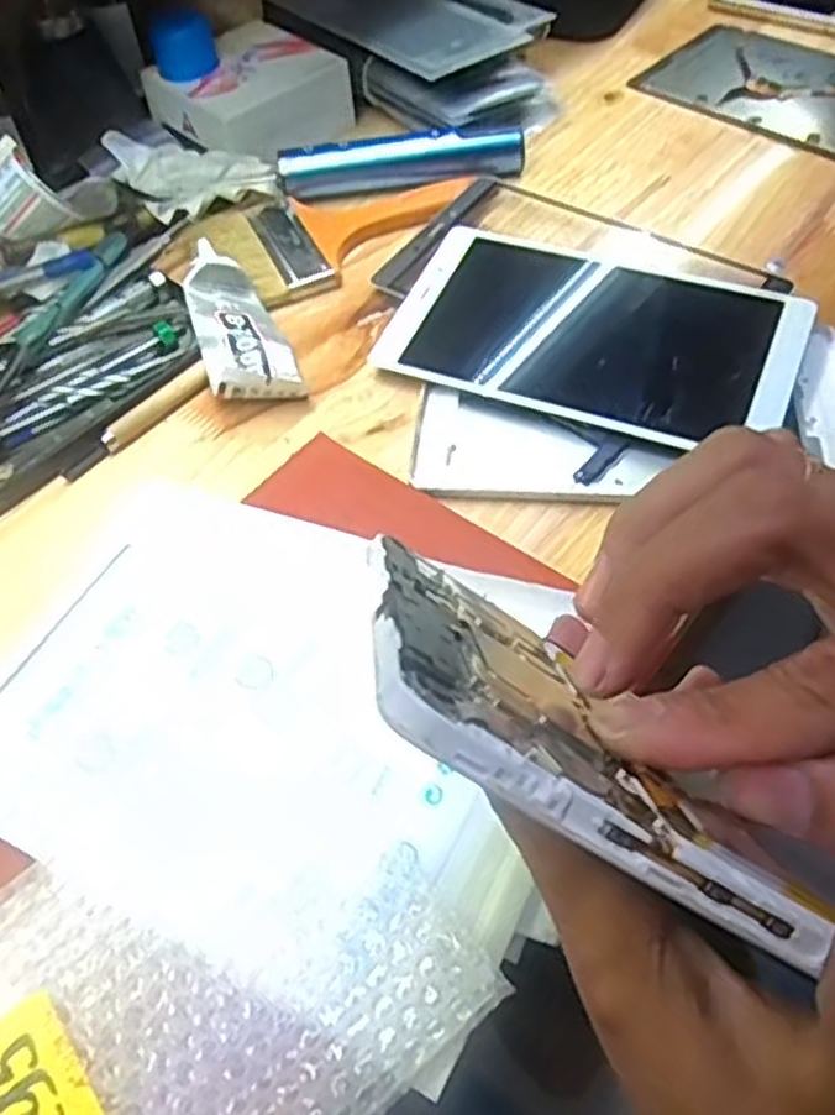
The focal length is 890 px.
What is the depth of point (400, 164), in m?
0.549
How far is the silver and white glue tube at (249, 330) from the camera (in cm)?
48.2
